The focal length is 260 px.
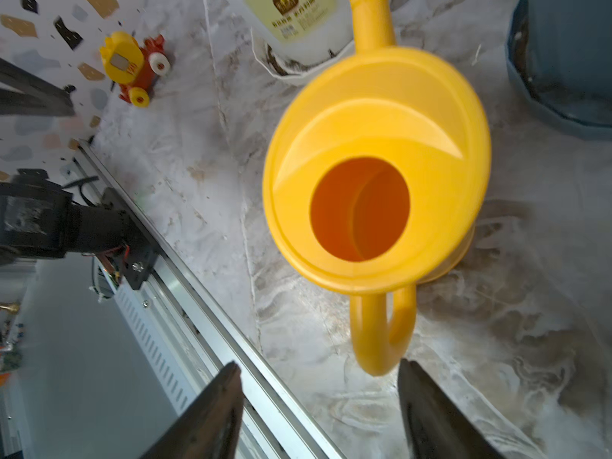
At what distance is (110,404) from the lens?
386mm

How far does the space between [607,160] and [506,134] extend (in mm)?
55

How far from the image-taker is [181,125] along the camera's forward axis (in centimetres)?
38.9

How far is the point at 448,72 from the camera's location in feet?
0.284

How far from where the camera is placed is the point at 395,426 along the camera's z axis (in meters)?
0.185

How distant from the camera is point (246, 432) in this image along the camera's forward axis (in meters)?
0.254

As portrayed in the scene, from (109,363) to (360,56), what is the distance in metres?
0.498

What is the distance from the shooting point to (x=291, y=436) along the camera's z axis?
0.229 m

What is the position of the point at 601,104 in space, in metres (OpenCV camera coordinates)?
(0.179, -0.071, 0.144)

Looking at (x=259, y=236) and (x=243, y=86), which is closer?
(x=259, y=236)

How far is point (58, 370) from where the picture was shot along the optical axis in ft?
1.599

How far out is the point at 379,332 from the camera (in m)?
0.101

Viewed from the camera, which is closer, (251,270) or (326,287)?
(326,287)

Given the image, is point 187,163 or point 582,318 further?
point 187,163

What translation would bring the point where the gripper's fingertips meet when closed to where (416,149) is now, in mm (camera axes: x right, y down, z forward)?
(32, -76, -7)

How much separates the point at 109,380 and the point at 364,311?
460mm

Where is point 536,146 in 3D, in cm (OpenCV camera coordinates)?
(15.4, -5.2, 16.1)

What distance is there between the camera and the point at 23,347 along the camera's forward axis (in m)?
0.591

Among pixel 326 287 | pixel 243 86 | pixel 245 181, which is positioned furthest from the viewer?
pixel 243 86

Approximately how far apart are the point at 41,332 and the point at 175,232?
0.439 m

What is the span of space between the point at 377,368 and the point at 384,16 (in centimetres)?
15.5

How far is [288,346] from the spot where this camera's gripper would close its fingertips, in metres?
0.157

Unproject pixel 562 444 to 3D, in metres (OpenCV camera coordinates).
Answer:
(0.147, 0.114, 0.138)

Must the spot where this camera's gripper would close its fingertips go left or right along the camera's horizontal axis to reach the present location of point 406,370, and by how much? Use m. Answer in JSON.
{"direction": "right", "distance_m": 0.030}

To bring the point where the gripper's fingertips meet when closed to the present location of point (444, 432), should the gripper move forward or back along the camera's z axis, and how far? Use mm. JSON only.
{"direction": "back", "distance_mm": 32}

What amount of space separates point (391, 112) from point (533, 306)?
0.152m

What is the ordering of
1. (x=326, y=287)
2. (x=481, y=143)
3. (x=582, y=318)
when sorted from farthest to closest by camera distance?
(x=582, y=318) > (x=326, y=287) > (x=481, y=143)
